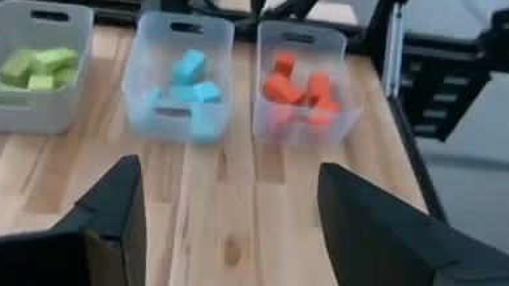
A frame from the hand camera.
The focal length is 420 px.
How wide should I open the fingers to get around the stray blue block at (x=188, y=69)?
5.2 cm
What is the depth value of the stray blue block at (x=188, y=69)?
62.2 cm
